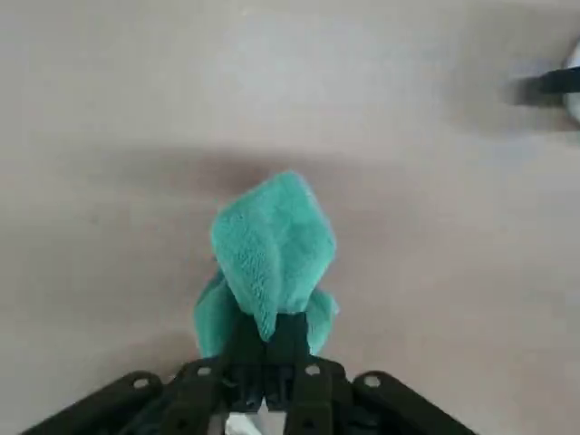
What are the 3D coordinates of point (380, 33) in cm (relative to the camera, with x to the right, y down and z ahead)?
(6.5, -14.0, 25.9)

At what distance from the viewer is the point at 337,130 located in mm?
277

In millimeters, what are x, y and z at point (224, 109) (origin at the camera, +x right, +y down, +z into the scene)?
(-52, -86, 268)

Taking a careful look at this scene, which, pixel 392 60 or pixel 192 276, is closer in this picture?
pixel 392 60

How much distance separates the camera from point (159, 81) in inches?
10.21

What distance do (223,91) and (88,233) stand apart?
0.161m

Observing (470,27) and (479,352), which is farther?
(479,352)

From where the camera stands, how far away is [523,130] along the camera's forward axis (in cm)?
28.6

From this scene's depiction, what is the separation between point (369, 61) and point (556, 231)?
229mm

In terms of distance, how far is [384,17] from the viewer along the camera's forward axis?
0.842 ft

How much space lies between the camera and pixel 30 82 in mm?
255

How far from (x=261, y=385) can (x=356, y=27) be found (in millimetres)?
251

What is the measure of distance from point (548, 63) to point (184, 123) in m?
0.288

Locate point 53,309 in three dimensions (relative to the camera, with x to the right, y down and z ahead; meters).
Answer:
(-0.211, 0.078, 0.307)

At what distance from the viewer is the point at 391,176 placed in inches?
11.43

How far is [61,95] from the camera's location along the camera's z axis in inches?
10.17

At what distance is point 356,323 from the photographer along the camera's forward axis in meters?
0.328

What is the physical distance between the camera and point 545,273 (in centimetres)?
32.5

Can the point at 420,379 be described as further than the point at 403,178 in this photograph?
Yes

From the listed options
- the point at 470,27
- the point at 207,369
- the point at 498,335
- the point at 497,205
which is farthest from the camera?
the point at 498,335

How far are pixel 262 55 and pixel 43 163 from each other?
19.0 cm

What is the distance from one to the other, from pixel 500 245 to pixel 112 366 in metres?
0.375

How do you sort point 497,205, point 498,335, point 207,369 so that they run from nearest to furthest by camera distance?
point 207,369 → point 497,205 → point 498,335
